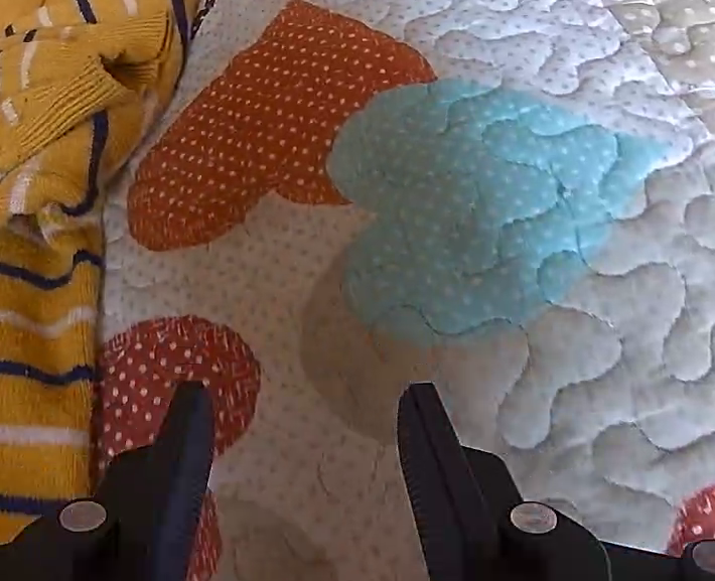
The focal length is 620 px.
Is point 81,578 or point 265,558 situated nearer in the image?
point 81,578

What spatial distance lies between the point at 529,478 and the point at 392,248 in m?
0.073

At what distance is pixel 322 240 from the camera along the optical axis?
17.9 cm

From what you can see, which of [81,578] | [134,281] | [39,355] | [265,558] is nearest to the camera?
[81,578]

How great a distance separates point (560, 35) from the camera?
19.0 cm

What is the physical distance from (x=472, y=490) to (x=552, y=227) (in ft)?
0.310

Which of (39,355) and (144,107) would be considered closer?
(39,355)

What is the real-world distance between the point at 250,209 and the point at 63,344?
73mm

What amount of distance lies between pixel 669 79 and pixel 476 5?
7.6 cm

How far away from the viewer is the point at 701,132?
0.161 m

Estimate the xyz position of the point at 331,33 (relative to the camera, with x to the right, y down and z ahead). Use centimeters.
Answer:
(-0.9, -9.6, 21.7)

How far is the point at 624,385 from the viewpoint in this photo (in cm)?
14.1

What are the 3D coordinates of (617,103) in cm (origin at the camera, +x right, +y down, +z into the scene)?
(8.1, -5.6, 17.2)

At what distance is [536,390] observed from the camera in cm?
14.7

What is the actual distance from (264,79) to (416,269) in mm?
103

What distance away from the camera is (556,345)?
0.150m

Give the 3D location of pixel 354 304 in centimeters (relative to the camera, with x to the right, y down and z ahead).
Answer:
(-0.1, 0.4, 16.8)

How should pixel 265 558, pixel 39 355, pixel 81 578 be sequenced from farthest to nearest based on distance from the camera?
1. pixel 39 355
2. pixel 265 558
3. pixel 81 578

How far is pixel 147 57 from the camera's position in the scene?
0.715 ft

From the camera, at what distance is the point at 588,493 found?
0.133 metres

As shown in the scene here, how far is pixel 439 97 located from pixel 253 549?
14.5 cm

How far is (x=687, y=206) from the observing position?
0.505 ft
